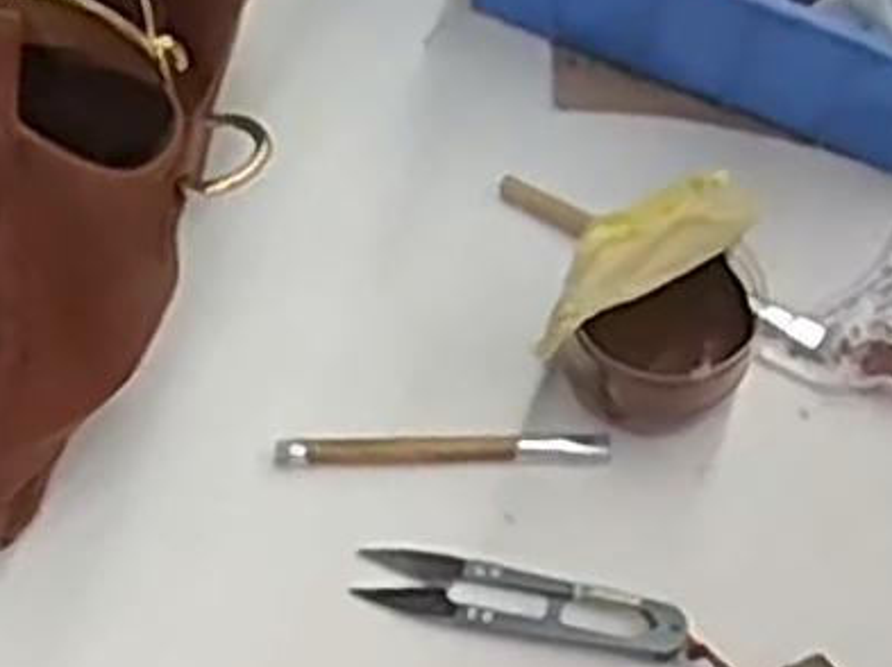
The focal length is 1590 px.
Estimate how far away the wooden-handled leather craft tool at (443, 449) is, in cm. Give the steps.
Edges: (273, 453), (612, 447)
Physical span across the line of sight ≈ 11.3 cm
Apparent span = √((612 - 273)² + (453 - 447)²) = 339 px
Distance = focal length × physical span / apparent span = 1590 × 11.3 / 339 = 53.0 cm
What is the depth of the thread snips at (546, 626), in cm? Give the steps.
Edges: (356, 555), (687, 620)
Physical span across the line of sight ≈ 10.6 cm
Apparent span = √((687 - 356)² + (620 - 555)²) = 337 px
Distance = focal length × physical span / apparent span = 1590 × 10.6 / 337 = 50.0 cm
